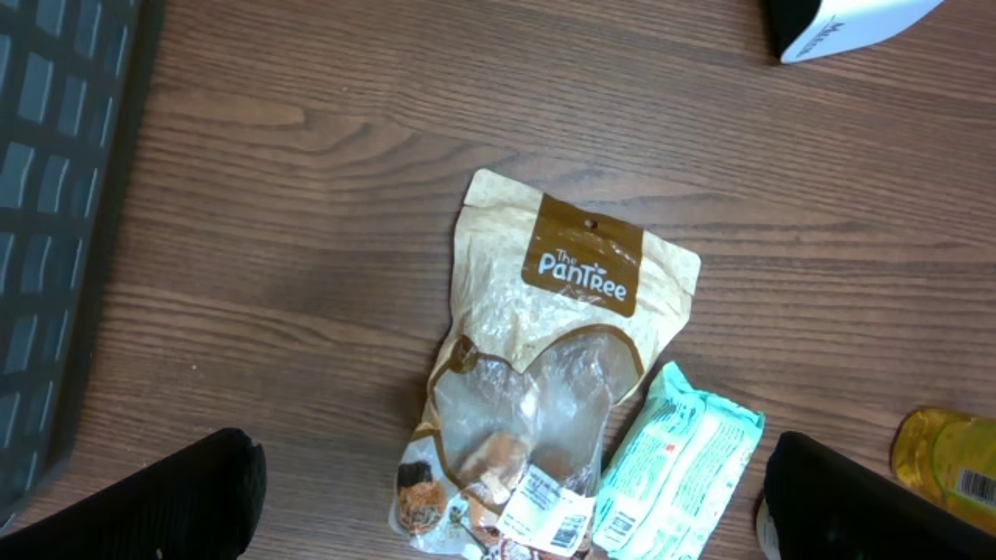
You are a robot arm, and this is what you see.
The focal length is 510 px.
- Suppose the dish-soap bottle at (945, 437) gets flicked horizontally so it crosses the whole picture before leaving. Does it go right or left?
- Left.
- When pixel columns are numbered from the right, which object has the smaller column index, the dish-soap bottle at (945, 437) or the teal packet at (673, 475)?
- The dish-soap bottle.
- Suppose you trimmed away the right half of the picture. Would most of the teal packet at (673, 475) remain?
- No.
